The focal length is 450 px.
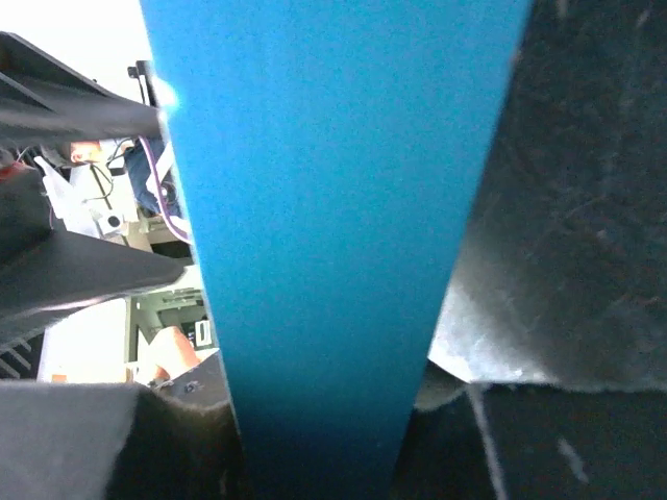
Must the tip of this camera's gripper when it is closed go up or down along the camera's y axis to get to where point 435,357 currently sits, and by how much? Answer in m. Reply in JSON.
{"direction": "down", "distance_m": 0.024}

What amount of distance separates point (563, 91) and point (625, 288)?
40 millimetres

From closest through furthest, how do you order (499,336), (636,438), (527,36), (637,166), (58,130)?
(636,438), (637,166), (527,36), (499,336), (58,130)

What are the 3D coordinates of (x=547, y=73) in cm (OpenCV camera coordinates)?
(4.4, -3.6, 9.3)

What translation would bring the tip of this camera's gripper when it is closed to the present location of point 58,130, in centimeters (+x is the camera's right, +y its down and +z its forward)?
(-8.8, -5.8, 0.1)

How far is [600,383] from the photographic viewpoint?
0.091 metres

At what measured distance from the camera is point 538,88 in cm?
9.6

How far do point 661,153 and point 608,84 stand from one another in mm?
16

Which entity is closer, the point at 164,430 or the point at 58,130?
the point at 164,430

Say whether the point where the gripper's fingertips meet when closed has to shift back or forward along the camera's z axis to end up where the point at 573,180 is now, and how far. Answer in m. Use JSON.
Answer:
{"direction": "back", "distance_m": 0.059}

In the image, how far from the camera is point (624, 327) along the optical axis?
0.272 ft

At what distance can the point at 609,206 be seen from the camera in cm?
8.3

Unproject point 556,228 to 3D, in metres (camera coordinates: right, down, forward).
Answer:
(0.048, -0.005, 0.097)

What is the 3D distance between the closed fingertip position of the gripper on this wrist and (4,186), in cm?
15.9

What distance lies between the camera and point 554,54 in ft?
0.296

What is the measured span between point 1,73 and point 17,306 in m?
0.095

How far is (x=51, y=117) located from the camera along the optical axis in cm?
15.5

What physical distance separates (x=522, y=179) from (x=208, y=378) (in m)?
0.081

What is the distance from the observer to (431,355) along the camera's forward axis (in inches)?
6.88

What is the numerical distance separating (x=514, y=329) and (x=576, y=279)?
1.15 inches

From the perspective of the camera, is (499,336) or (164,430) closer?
(164,430)

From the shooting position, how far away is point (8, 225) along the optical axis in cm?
20.5

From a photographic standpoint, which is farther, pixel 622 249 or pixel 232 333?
pixel 622 249

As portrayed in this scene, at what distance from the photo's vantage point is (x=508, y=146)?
109 mm

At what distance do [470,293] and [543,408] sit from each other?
0.108 meters

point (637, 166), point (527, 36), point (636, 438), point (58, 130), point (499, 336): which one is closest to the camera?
point (636, 438)

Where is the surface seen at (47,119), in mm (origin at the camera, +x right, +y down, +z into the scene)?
(-99, -45, 153)
